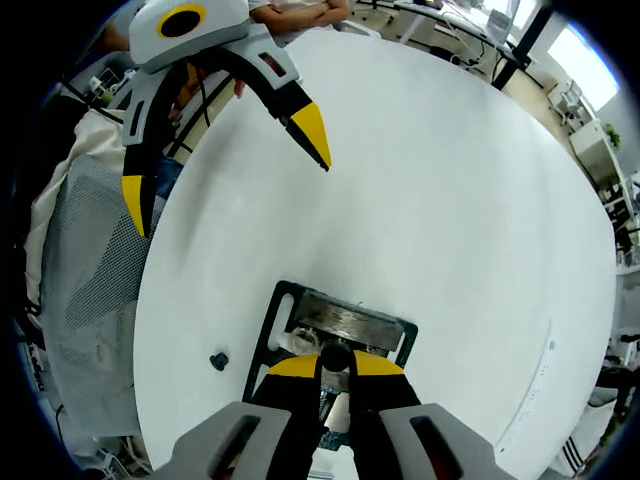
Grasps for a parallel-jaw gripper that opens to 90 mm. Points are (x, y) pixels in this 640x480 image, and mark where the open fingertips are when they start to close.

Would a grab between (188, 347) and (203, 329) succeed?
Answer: No

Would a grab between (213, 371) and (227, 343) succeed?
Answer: Yes

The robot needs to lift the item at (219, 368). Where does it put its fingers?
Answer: [[213, 368], [231, 350]]

